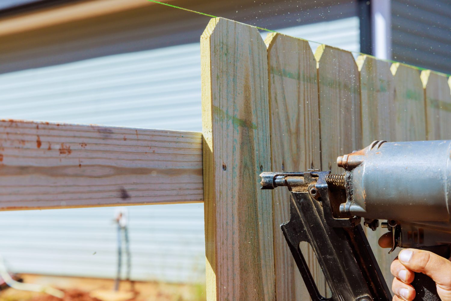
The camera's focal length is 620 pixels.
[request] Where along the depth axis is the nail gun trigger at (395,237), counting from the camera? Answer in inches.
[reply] Roughly 32.6 inches.
